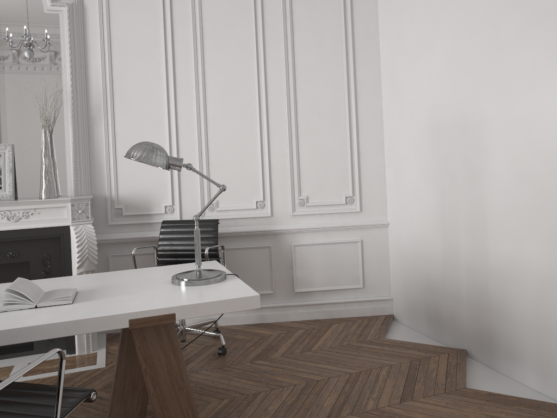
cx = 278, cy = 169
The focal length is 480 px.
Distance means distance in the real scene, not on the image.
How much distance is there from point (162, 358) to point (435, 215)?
2263 millimetres

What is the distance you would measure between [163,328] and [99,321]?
0.89 ft

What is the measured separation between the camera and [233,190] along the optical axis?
159 inches

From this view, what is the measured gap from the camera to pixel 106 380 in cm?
304

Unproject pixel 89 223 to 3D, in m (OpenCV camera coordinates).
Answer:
(-1.41, 0.40, 3.57)

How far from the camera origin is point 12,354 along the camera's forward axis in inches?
137

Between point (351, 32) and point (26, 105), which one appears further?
point (351, 32)

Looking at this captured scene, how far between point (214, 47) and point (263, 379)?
2.59 metres

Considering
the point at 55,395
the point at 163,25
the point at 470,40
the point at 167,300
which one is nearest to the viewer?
the point at 55,395

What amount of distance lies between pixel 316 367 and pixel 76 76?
2.88m

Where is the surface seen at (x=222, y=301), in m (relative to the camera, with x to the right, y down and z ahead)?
(-0.23, 0.55, 2.00)

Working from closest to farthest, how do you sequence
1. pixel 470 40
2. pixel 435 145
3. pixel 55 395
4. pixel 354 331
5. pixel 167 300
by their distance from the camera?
pixel 55 395 → pixel 167 300 → pixel 470 40 → pixel 435 145 → pixel 354 331

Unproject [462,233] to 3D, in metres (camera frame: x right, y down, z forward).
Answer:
(1.24, 0.43, 3.25)

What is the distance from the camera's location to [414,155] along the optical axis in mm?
3709

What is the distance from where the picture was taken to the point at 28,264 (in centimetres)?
375

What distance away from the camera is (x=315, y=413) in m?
2.50

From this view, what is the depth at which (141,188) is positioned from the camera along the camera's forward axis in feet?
13.1

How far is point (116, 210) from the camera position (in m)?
3.96

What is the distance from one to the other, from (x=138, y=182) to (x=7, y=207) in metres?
0.97

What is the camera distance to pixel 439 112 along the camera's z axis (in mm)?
3407

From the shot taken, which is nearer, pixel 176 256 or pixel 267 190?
pixel 176 256

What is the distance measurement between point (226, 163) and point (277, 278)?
1.06 meters

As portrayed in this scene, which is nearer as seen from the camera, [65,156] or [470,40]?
[470,40]
